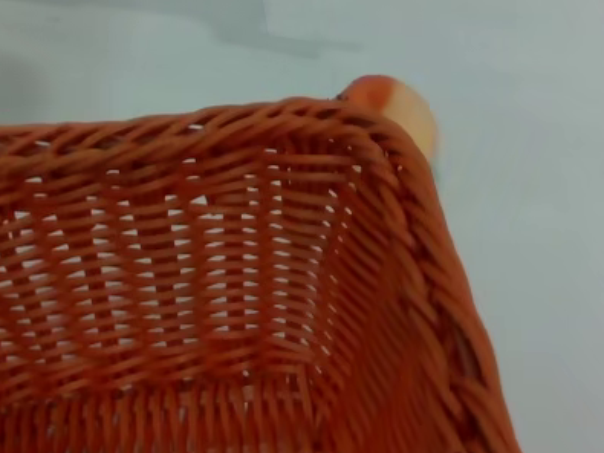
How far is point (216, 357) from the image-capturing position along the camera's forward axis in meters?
0.368

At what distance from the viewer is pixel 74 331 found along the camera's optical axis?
13.41 inches

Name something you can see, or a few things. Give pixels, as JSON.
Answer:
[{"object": "orange basket", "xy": [150, 300]}, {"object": "egg yolk pastry", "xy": [396, 107]}]

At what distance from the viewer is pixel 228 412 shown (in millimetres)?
362

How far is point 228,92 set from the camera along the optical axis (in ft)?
1.802

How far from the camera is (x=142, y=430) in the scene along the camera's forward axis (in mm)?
350

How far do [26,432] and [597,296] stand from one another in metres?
0.273

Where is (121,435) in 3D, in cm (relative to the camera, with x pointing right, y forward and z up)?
(-6.8, 34.8, -7.8)

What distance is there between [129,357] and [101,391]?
18mm

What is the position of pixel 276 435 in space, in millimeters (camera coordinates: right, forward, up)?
(-10, 358, -80)

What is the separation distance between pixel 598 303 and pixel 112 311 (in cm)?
24.1

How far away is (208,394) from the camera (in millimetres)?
367

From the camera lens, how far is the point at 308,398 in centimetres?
36.8

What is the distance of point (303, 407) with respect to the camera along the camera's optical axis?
0.366 metres
